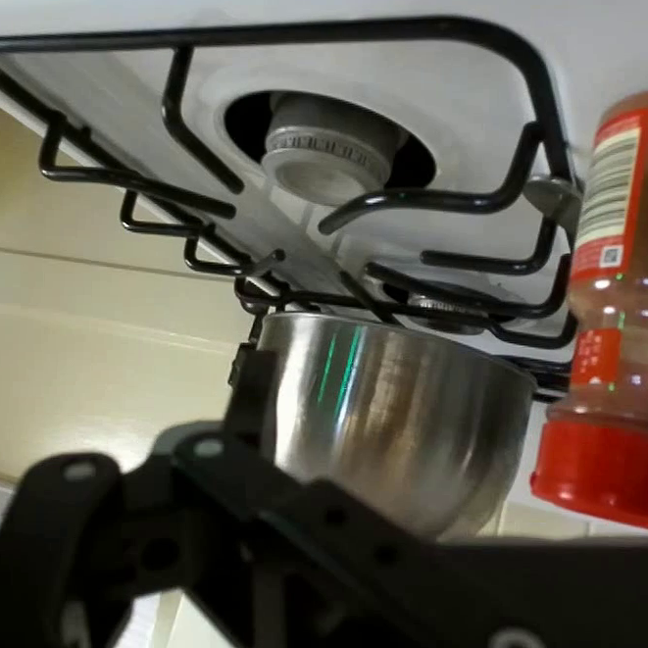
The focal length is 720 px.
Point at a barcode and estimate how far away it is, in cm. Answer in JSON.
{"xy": [603, 218], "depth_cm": 19.6}
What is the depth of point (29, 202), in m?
1.381
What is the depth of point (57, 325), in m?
1.244
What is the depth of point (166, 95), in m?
0.236
